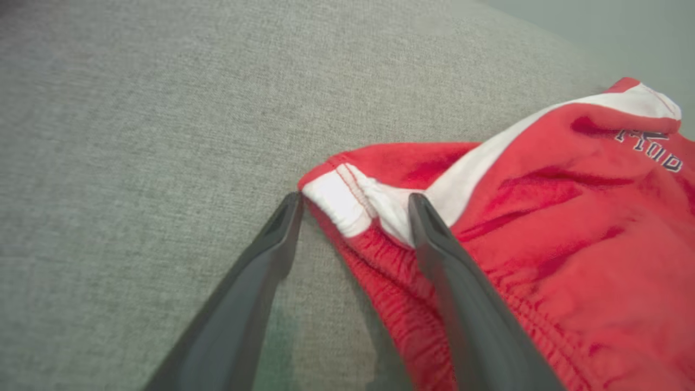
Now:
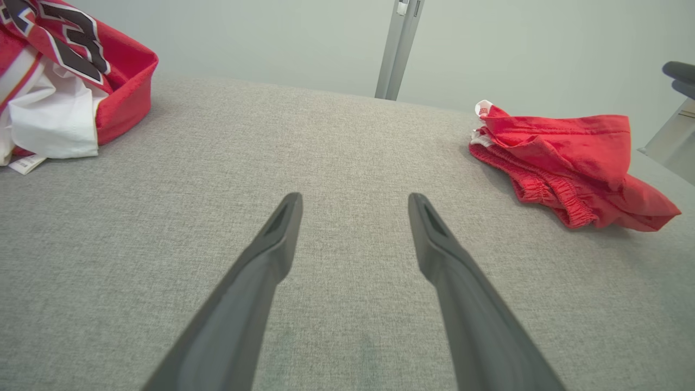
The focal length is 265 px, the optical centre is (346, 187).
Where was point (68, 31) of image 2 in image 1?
out of view
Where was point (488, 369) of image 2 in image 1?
on the gripper
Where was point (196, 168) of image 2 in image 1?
[70, 175]
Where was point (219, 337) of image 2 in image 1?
on the gripper
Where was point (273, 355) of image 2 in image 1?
out of view
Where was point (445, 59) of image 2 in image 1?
out of view
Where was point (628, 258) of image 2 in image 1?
out of view
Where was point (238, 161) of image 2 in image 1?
[173, 154]
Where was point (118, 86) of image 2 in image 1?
out of view
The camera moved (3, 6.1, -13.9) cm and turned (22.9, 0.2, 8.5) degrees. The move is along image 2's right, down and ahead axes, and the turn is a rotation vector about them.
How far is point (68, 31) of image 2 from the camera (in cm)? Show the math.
In image 1: out of view, so can't triangulate
Estimated depth ≈ 20.4 cm
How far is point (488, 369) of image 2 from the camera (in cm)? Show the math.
In image 1: it moves with the camera, so can't triangulate
Estimated depth ≈ 5.5 cm
